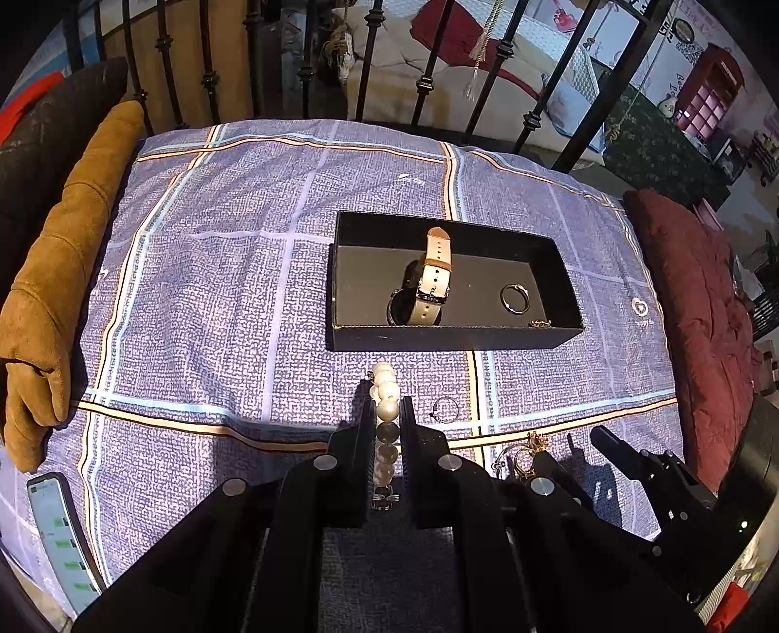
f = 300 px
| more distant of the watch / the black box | black box |
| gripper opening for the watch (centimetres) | 1.8 |
